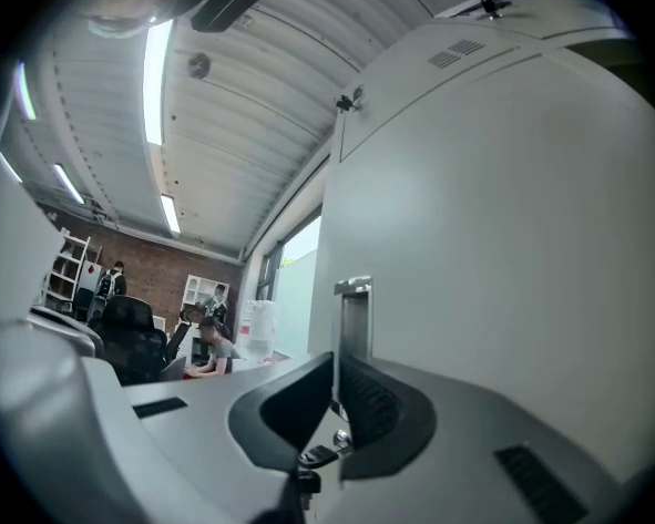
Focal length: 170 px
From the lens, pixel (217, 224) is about 3.08 m away.
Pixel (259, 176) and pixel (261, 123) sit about 0.77 m from each other.
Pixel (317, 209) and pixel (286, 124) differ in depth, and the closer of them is pixel (286, 124).
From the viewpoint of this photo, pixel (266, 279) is 3.21 m away.
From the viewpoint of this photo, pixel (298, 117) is 1.35 m away.
